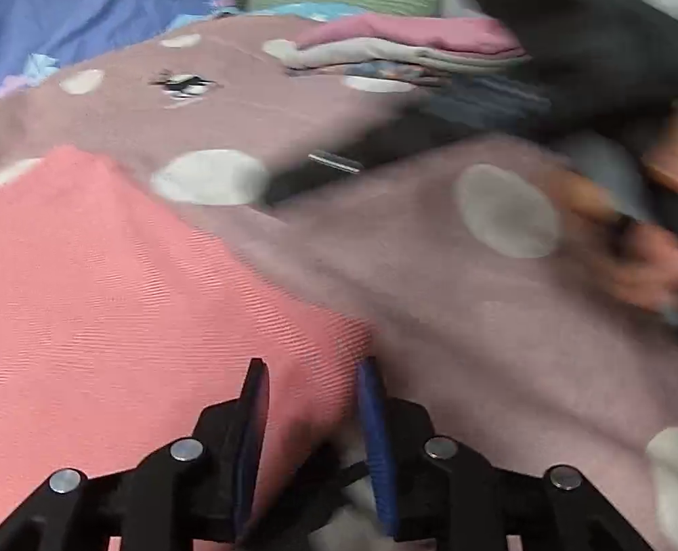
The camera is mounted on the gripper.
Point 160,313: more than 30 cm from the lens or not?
no
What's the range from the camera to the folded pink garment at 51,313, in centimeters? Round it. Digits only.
16
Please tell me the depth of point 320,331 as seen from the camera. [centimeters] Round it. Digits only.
16
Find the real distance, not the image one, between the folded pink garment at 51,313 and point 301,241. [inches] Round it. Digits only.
5
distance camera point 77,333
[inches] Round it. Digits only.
6
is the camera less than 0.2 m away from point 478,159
no
